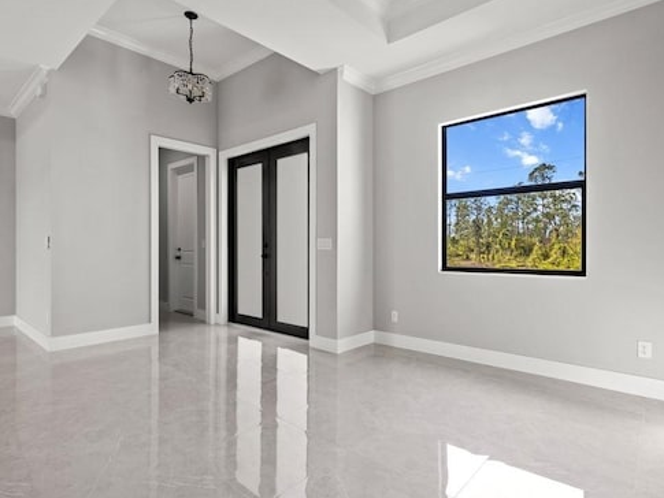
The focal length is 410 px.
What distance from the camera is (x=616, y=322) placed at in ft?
9.98

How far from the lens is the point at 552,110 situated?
3503 millimetres

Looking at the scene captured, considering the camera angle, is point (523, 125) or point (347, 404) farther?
point (523, 125)

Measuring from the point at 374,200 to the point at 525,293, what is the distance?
1.89m

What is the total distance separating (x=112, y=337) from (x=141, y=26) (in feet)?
11.3

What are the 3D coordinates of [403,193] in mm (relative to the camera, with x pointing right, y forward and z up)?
(772, 4393, 596)

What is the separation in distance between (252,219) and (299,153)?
3.86 ft

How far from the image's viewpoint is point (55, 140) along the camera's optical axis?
4.33m

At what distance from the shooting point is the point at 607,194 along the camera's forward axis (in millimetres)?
3091

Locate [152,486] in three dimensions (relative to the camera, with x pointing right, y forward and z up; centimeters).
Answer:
(-81, 184, -107)

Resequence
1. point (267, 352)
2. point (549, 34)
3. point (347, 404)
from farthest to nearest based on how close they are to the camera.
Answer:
point (267, 352) → point (549, 34) → point (347, 404)

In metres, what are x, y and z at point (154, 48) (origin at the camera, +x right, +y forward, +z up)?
(-2.13, 4.96, 2.40)

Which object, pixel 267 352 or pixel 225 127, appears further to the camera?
pixel 225 127

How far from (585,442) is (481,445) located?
592 mm

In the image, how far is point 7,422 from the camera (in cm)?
254

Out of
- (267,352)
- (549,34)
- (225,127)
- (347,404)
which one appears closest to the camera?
(347,404)

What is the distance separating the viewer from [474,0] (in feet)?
10.4

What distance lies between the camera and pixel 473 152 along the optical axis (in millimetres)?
4007

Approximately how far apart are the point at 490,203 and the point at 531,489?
2.66 m

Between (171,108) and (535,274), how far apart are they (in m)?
4.67

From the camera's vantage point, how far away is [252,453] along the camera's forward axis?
7.00 feet

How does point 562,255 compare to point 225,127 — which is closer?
point 562,255

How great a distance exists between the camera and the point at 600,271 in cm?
313
